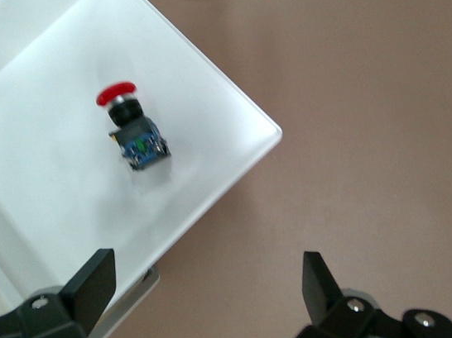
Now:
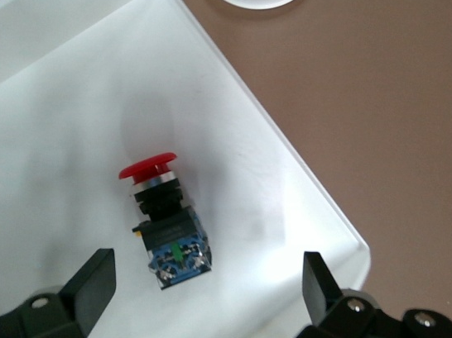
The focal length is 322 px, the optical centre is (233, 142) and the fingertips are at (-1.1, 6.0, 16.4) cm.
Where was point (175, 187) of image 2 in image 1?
[134, 103]
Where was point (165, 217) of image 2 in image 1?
[129, 123]
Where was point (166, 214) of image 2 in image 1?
[130, 121]
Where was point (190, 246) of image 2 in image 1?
[148, 139]
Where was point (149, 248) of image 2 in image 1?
[121, 144]
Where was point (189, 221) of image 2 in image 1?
[145, 122]
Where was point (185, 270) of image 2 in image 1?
[147, 156]
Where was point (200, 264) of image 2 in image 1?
[157, 150]
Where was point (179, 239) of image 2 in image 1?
[140, 135]
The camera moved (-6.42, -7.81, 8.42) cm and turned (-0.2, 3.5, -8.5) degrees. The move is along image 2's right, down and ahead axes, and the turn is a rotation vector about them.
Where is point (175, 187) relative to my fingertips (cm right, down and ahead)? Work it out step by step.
Match in image 1: (134, 103)
Lens distortion: small
With the camera's turn undone = (134, 103) rotated by (0.2, -3.5, 8.5) degrees = (119, 85)
Parallax in y = 85 − 187 = -102 px
Pixels from centre = 85 − 142 = -57 px
Depth = (focal length × move down − pixels from centre × move ahead) / parallax = (322 × (-7.81) − (-57) × 8.42) / (-102) = (-2514.82 − (-479.94)) / (-102) = -2034.88 / (-102) = 19.9 cm
Right of the camera = (x − centre x) × depth / focal length = (175 − 233) × 19.9 / 322 = -3.6 cm
Down from the camera = (y − centre y) × depth / focal length = (187 − 142) × 19.9 / 322 = 2.8 cm
From the fingertips = (right, down, depth) − fingertips = (-3.6, 2.8, 19.9) − (-1.1, 6.0, 16.4) = (-2.5, -3.2, 3.5) cm
Between the fingers? no
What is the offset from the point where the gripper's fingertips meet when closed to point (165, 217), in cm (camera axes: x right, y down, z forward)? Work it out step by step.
Match in image 1: (129, 123)
Lens distortion: small
With the camera's turn undone = (129, 123) rotated by (0.2, -3.5, 8.5) degrees = (111, 104)
Parallax in y = 104 − 217 = -113 px
Pixels from centre = 104 − 142 = -38 px
Depth = (focal length × move down − pixels from centre × move ahead) / parallax = (322 × (-7.81) − (-38) × 8.42) / (-113) = (-2514.82 − (-319.96)) / (-113) = -2194.86 / (-113) = 19.4 cm
Right of the camera = (x − centre x) × depth / focal length = (165 − 233) × 19.4 / 322 = -4.1 cm
Down from the camera = (y − centre y) × depth / focal length = (217 − 142) × 19.4 / 322 = 4.5 cm
From the fingertips = (right, down, depth) − fingertips = (-4.1, 4.5, 19.4) − (-1.1, 6.0, 16.4) = (-3.0, -1.5, 3.0) cm
Between the fingers? no
